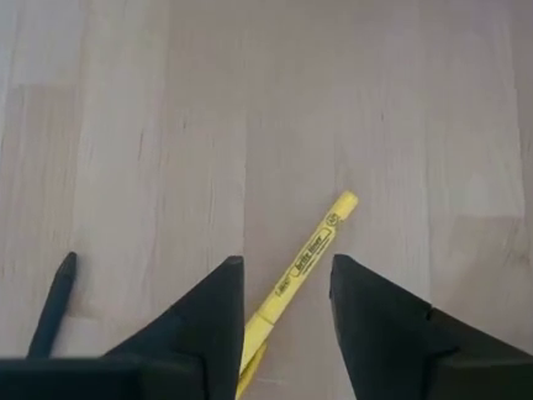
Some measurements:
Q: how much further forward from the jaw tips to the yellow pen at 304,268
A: about 0.078 metres
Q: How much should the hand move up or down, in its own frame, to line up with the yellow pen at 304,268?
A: 0.038 metres down
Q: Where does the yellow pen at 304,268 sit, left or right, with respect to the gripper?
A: right
